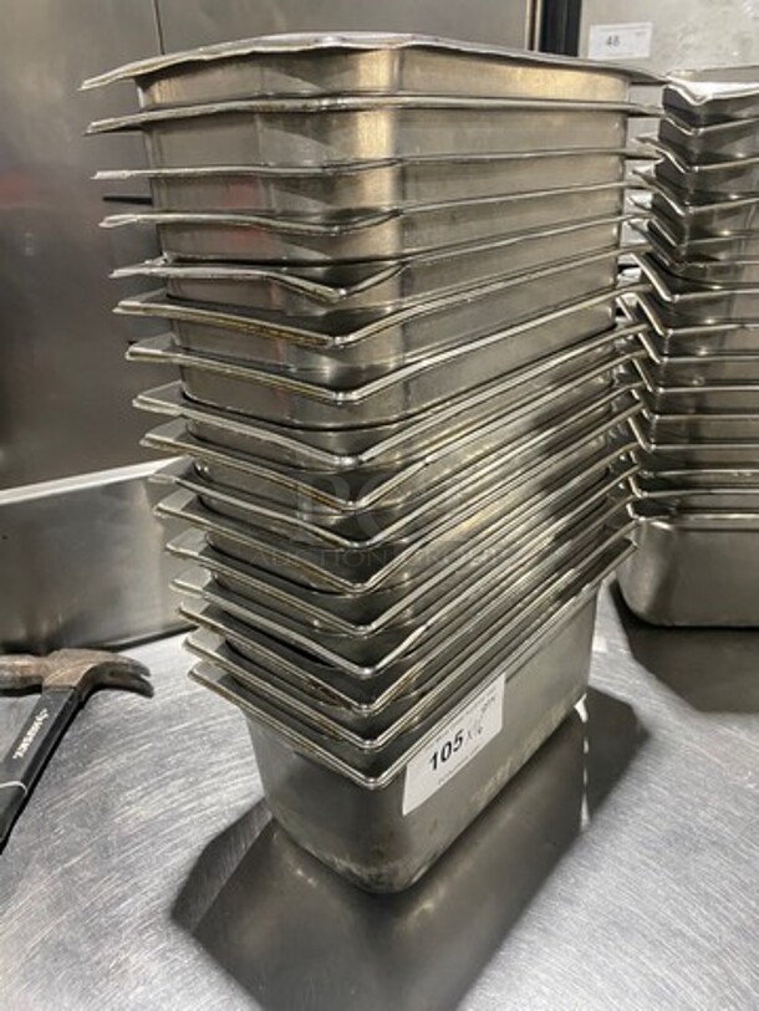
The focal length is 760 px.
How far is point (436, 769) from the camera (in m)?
0.518
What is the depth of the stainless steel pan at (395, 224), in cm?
47.8
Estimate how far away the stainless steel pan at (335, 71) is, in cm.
45.3
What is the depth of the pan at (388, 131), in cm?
46.0
